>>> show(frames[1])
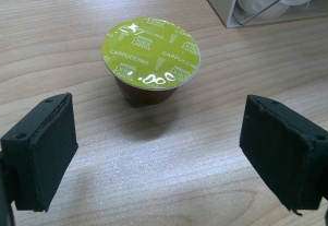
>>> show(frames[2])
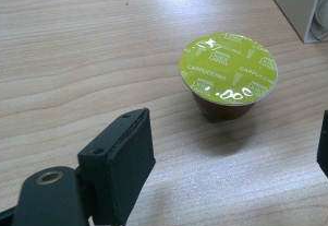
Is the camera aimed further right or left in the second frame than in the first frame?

left

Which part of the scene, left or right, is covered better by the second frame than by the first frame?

left

